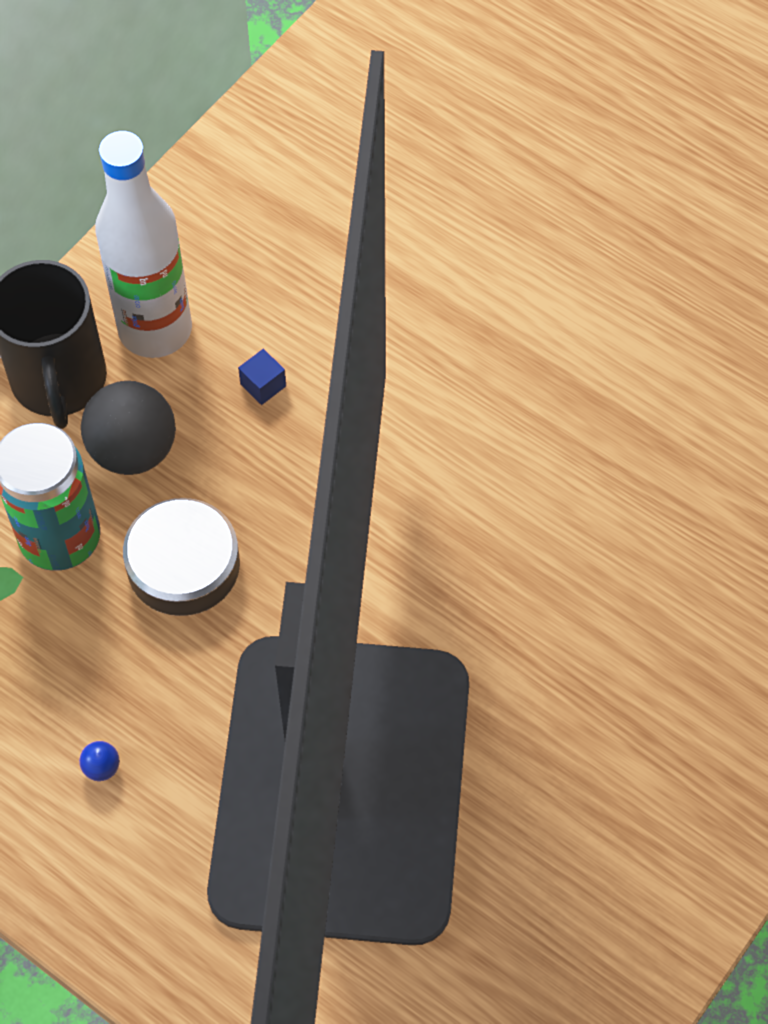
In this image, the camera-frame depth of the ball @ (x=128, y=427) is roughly 5.0 ft.
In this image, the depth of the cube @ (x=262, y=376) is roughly 5.3 ft.
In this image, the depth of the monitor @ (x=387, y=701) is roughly 4.9 ft.
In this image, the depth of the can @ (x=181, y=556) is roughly 5.0 ft.
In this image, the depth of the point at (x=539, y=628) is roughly 5.0 ft.
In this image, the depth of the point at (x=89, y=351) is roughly 5.2 ft.
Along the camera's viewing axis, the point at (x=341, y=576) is 4.0 ft out.
